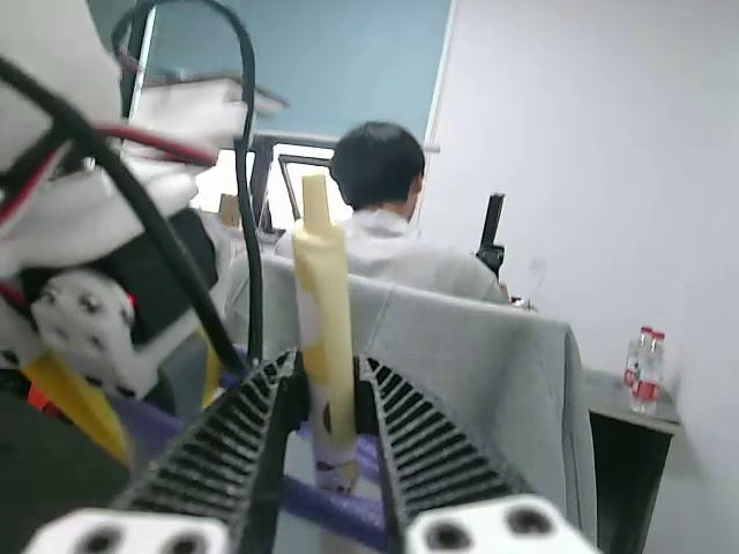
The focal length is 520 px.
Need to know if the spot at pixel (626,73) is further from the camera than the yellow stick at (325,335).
yes
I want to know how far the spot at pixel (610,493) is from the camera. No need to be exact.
1.5 meters
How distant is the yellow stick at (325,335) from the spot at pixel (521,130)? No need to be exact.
2.1 meters
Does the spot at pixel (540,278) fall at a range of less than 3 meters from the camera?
yes
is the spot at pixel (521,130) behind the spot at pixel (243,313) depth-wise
yes
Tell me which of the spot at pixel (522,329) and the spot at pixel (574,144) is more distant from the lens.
the spot at pixel (574,144)
